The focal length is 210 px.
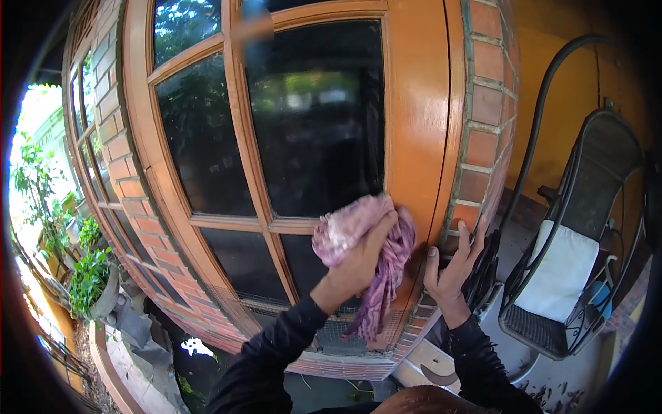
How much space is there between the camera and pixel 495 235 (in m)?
0.729

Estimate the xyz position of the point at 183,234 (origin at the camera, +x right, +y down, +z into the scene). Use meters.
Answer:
(-0.395, 0.091, 0.449)

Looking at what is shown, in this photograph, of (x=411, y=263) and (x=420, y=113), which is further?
(x=411, y=263)

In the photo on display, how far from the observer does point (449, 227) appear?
1.028 feet

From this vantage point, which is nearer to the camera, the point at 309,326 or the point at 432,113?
the point at 432,113

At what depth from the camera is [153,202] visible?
1.279 ft

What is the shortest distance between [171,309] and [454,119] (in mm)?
1564

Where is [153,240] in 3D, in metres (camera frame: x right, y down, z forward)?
(-0.561, 0.126, 0.469)

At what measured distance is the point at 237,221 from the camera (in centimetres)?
40.0

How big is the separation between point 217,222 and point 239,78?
298 millimetres

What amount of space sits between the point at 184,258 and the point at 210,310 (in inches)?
12.41

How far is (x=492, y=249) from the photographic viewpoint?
0.716m

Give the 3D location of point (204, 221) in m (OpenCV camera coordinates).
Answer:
(-0.295, 0.049, 0.413)

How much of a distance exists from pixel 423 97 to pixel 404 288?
38.4 centimetres

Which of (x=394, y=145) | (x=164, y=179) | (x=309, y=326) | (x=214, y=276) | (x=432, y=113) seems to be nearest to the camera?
(x=432, y=113)

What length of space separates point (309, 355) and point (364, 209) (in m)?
0.847

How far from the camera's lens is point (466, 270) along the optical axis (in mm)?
299

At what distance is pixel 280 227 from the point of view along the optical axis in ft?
1.232

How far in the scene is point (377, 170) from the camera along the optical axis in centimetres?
31.0

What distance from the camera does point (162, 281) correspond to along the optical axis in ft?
2.378

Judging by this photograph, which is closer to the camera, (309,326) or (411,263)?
(309,326)

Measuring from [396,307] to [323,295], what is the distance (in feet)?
0.814

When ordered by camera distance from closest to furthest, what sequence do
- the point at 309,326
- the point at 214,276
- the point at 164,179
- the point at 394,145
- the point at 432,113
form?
the point at 432,113
the point at 394,145
the point at 309,326
the point at 164,179
the point at 214,276
